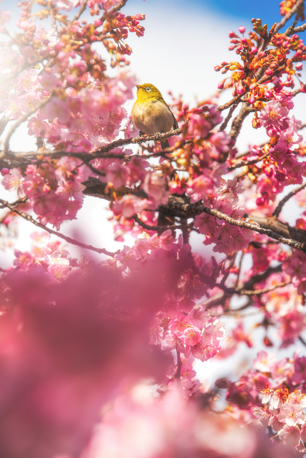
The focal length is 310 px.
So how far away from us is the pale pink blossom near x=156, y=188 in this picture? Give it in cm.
Somewhere near 30 cm.
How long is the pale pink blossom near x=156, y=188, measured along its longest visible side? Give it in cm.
Looks like 4 cm.
